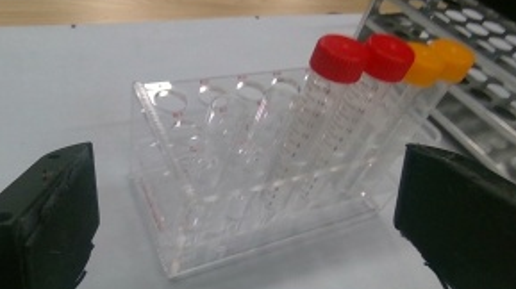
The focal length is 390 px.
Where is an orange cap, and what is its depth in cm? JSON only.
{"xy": [457, 56], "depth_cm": 17.7}
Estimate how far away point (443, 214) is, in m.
0.09
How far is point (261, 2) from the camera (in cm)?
51.5
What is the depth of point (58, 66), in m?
0.32
